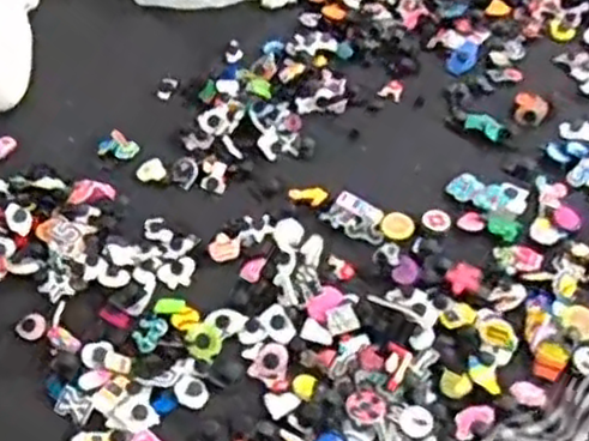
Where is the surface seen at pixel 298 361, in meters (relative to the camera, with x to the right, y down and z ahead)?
(0.002, 0.102, 0.618)

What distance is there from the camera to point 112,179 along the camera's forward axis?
0.727 meters

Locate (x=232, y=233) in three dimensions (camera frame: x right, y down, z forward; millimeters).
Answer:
(-52, 10, 694)

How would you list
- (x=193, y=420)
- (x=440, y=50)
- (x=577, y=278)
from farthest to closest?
(x=440, y=50)
(x=577, y=278)
(x=193, y=420)

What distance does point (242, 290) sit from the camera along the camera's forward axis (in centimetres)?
65.9

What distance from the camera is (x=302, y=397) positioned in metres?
0.597

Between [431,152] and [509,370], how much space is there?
213mm

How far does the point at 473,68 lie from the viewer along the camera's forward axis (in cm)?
81.9

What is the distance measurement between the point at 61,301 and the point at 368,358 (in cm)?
24.0

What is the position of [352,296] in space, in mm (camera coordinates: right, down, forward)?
(42, 58, 652)

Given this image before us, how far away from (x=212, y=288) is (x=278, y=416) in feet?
0.400

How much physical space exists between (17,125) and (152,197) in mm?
169

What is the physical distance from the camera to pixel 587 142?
0.759m

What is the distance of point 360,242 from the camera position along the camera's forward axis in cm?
69.0

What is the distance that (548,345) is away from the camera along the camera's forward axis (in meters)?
0.624

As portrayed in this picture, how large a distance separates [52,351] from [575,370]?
376 mm

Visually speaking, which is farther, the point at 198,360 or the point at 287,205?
the point at 287,205

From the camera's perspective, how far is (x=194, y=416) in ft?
1.945

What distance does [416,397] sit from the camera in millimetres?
607

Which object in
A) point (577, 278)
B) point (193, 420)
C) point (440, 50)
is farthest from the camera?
point (440, 50)

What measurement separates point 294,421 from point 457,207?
0.235 metres

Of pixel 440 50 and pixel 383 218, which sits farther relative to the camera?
pixel 440 50

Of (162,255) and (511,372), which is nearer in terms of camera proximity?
(511,372)
